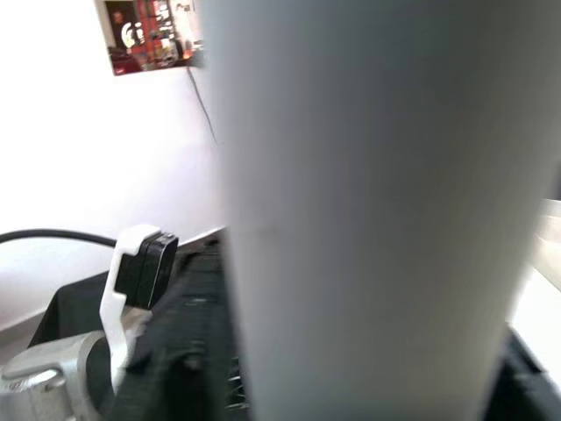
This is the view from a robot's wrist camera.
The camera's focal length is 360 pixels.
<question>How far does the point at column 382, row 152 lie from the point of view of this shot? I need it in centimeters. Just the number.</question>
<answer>4.6</answer>
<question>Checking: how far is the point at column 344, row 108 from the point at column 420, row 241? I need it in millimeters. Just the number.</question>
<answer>22</answer>
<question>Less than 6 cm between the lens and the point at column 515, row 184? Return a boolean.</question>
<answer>True</answer>
